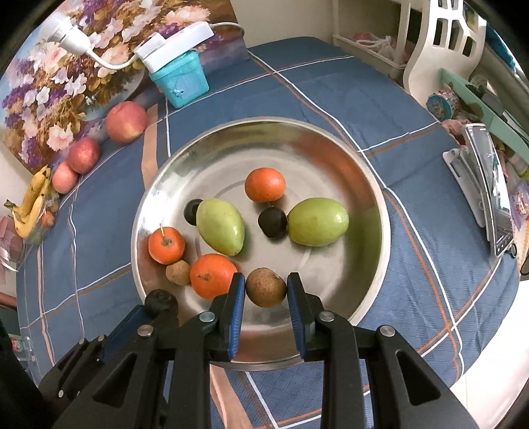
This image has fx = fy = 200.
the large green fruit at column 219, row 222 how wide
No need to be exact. 4 centimetres
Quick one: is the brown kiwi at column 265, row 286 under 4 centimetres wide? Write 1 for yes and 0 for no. 1
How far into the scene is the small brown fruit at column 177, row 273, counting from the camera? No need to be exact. 17 centimetres
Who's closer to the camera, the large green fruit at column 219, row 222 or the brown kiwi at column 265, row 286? the brown kiwi
